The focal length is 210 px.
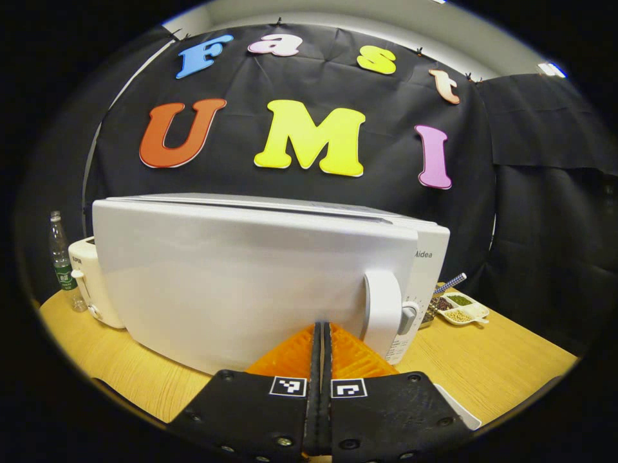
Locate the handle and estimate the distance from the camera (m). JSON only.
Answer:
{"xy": [382, 312], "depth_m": 0.112}

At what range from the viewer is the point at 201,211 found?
118mm

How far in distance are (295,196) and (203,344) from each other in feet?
1.65

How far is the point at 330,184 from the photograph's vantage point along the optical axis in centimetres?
59.3

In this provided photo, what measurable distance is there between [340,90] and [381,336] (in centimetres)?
78.9

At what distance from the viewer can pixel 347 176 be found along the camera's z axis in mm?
595

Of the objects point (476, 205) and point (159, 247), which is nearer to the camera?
point (159, 247)

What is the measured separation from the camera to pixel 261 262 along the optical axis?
0.12m

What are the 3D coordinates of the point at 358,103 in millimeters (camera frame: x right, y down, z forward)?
(156, -513, 574)

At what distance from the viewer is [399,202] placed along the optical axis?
0.60m

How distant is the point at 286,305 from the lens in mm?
130

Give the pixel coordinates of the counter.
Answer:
(489, 366)

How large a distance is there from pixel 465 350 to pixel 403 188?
552 millimetres

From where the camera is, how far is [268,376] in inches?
2.61

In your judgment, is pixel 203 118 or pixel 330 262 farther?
pixel 203 118

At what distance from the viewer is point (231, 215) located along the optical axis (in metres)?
0.12

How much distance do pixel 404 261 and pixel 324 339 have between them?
81 mm

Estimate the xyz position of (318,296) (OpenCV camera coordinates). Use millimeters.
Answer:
(6, 49, 130)

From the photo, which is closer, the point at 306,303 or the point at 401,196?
the point at 306,303
